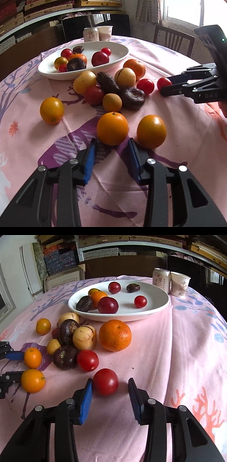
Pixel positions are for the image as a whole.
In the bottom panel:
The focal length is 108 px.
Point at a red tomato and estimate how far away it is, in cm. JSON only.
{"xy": [105, 381], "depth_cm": 10.8}
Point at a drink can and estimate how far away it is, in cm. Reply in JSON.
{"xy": [161, 279], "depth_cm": 25.5}
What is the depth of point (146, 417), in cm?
6.4
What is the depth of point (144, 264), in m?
0.73
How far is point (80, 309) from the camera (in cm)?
20.4
